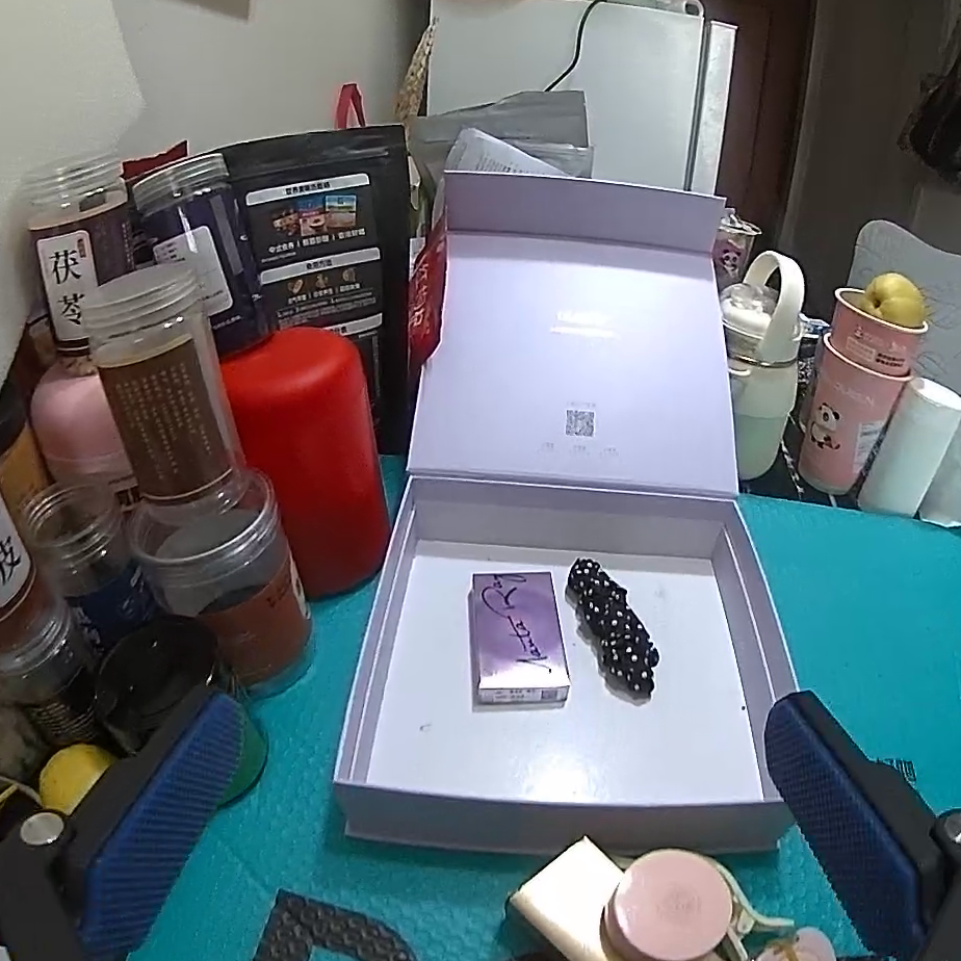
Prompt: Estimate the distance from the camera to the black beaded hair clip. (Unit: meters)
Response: 0.367m

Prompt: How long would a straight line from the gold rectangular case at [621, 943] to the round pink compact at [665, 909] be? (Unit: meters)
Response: 0.022m

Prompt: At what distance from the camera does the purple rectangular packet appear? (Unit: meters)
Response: 0.365m

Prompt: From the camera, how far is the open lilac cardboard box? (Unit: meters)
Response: 0.255m

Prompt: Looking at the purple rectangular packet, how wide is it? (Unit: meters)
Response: 0.054m

